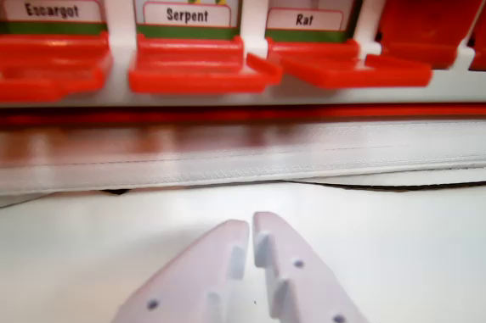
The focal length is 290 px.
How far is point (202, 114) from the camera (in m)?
0.086
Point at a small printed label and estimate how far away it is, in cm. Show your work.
Location: (282, 19)
Opposite edges: (268, 18), (342, 20)
Apparent size = √((342 − 268)² + (20 − 18)²) = 74 px
Physical size ≈ 2.1 cm
Depth = focal length × physical size / apparent size = 290 × 2.1 / 74 = 8.2 cm
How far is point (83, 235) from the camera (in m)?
0.093
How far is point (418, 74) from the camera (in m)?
0.054
